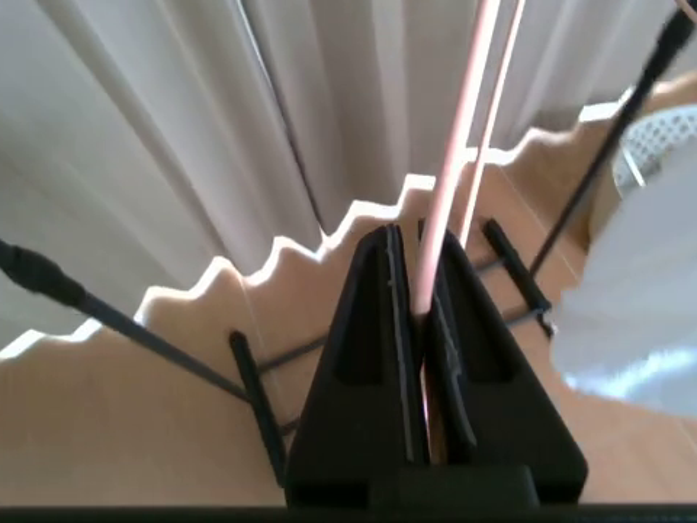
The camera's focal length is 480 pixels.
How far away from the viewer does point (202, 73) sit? 0.80m
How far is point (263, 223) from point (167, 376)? 0.47m
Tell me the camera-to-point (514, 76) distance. 1.11m
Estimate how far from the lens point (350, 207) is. 1.33m
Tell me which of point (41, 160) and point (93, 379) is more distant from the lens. Point (93, 379)
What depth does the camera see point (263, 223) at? 1.21m
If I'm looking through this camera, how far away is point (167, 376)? 1.25m
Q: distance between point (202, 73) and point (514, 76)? 0.72m
